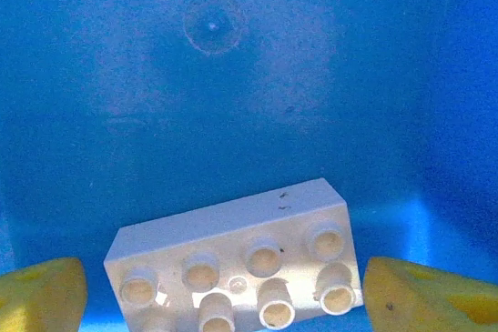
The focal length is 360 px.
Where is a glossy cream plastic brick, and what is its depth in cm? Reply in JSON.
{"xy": [236, 274], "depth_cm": 9.1}
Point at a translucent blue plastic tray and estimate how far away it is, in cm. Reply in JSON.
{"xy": [209, 105], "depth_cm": 10.0}
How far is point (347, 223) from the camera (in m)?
0.089
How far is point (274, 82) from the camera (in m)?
0.099
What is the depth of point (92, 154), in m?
0.101
